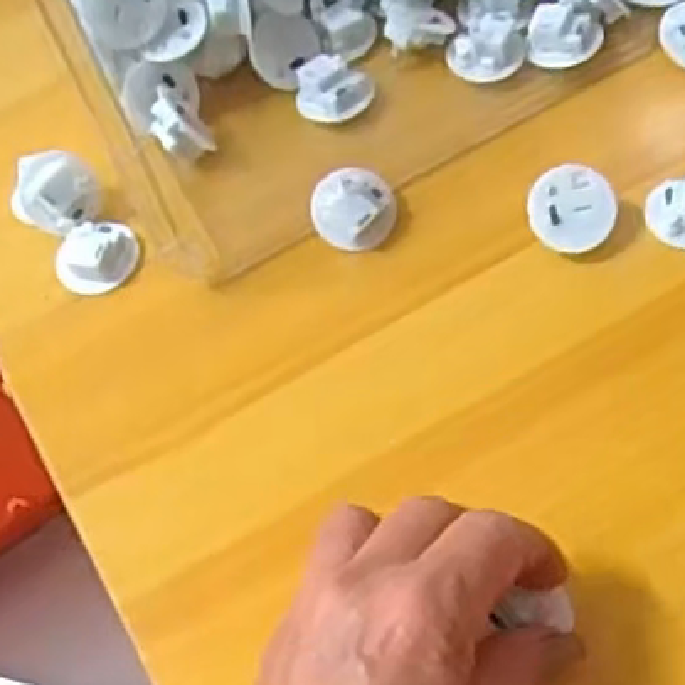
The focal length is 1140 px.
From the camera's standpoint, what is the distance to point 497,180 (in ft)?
1.527

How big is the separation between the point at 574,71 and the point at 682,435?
17.9 cm

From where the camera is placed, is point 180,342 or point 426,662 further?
point 180,342

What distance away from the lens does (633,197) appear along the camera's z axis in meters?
0.448

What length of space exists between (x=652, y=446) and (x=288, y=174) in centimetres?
19.5

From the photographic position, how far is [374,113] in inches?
19.72

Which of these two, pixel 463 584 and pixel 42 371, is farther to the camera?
pixel 42 371

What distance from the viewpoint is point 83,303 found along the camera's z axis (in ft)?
1.498

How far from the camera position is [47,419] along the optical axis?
16.84 inches

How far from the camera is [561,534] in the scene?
379 mm

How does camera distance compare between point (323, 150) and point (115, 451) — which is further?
point (323, 150)

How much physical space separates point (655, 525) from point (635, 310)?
9.0cm

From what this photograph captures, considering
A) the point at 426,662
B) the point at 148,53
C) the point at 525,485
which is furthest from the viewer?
the point at 148,53

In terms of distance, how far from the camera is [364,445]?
417 mm

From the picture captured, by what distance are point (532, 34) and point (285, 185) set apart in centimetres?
12.2

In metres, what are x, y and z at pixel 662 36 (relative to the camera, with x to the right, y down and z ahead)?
(0.137, -0.131, 0.487)

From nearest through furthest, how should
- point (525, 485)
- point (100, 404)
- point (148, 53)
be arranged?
point (525, 485) < point (100, 404) < point (148, 53)

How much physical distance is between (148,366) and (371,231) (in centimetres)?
10.0

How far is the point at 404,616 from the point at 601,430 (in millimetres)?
146

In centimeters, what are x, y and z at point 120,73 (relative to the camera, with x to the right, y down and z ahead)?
(-9.0, -10.9, 47.8)

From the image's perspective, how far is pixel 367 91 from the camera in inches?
19.35

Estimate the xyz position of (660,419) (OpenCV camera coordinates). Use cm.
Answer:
(11.3, 2.7, 39.7)

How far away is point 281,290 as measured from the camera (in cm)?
45.7
